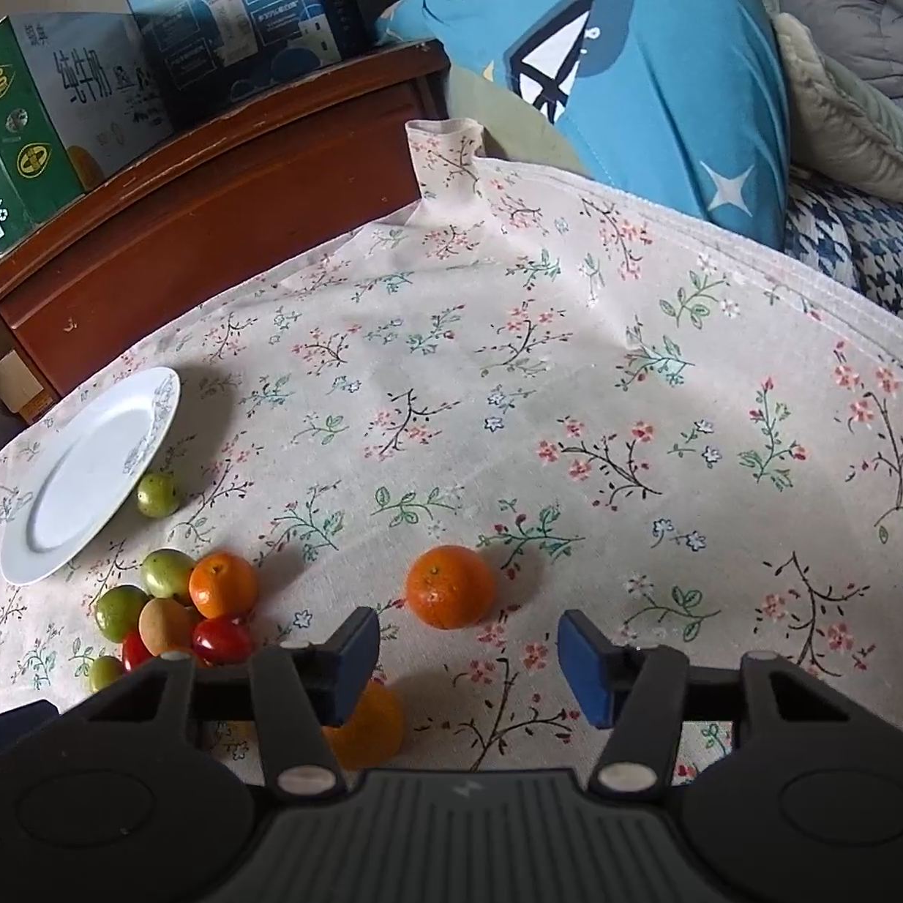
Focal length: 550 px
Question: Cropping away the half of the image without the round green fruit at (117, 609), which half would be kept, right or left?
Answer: left

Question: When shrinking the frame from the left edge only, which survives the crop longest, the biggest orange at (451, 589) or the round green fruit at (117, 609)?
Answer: the biggest orange

